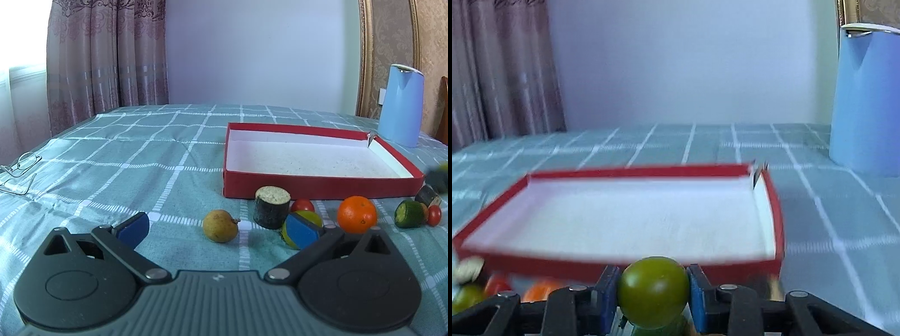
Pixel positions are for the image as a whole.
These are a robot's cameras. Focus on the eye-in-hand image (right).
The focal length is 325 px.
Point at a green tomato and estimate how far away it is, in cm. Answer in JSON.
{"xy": [654, 292], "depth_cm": 11.5}
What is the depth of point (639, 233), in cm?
33.4
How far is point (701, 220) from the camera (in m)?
0.345
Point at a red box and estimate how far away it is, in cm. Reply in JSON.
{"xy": [775, 205], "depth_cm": 30.0}
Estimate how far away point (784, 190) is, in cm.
39.4
